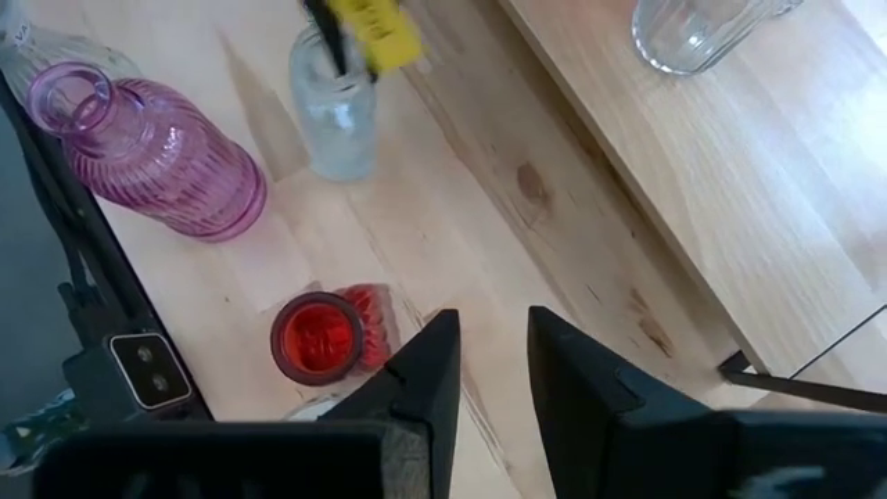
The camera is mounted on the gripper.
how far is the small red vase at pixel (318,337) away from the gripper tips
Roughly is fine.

101 mm

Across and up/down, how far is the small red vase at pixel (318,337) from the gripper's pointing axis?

left 65 mm, down 42 mm

